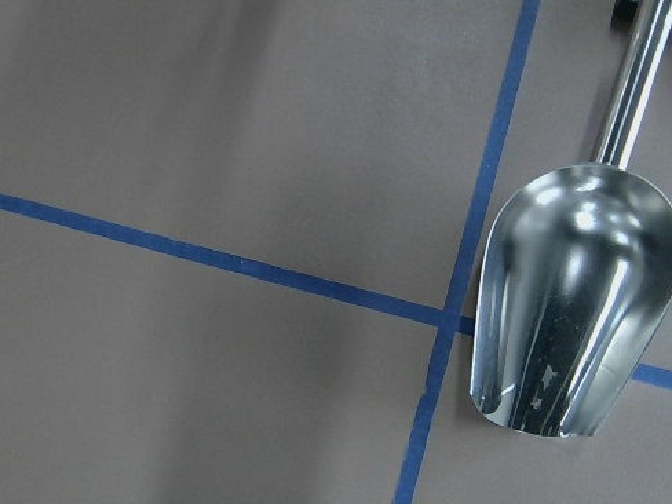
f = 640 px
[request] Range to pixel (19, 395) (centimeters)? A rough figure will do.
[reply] 37 centimeters
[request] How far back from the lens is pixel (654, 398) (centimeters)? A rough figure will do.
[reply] 36 centimeters
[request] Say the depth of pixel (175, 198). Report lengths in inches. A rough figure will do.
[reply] 15 inches
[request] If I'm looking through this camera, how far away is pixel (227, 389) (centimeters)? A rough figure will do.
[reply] 37 centimeters
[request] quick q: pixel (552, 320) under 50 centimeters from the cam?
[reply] yes
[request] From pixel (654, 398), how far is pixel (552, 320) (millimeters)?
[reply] 79 millimeters
